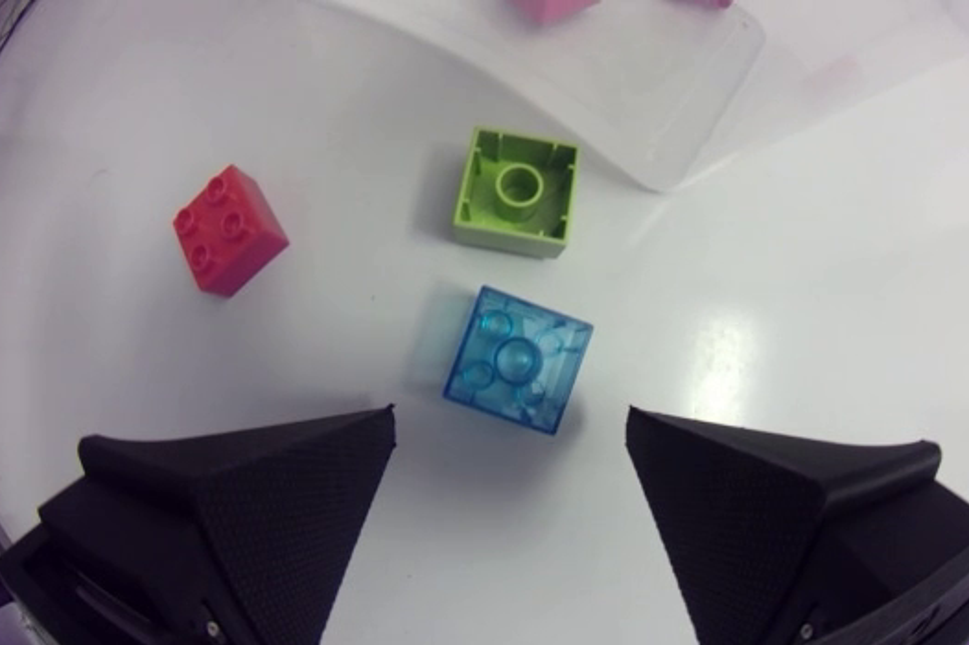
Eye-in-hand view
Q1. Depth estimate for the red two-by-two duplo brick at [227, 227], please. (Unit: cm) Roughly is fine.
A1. 11

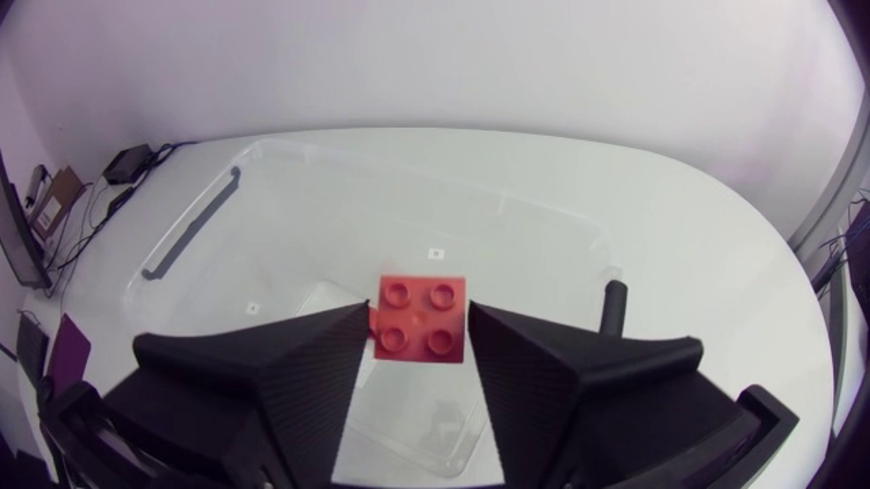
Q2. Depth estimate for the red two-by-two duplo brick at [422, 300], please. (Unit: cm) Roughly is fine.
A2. 12

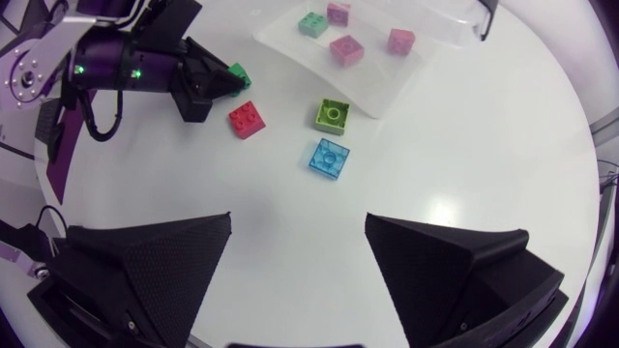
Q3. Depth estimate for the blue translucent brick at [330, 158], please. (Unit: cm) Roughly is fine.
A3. 22

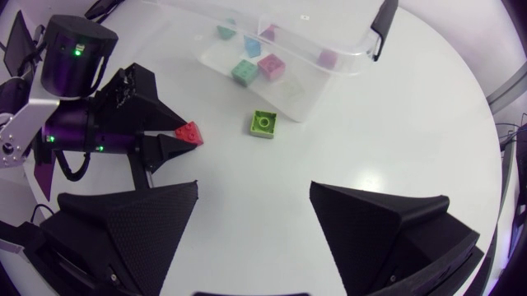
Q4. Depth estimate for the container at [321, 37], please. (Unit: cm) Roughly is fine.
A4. 32

